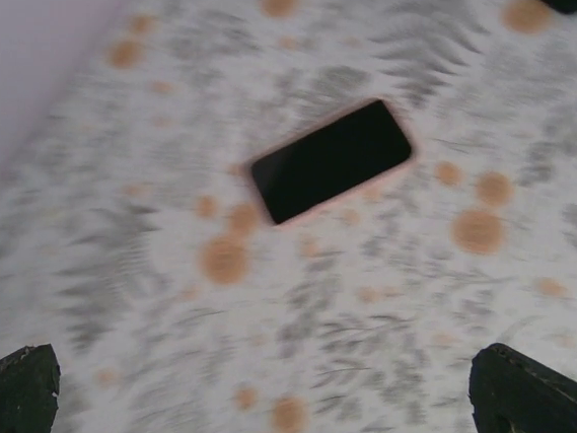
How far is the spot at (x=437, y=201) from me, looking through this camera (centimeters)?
39.1 centimeters
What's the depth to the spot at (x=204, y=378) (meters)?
0.378 meters
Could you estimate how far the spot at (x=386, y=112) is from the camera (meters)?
0.417 meters
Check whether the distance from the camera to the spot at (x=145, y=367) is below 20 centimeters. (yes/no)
no
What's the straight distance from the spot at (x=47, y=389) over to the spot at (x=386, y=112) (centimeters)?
38.2 centimeters
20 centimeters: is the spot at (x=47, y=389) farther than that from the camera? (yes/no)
no
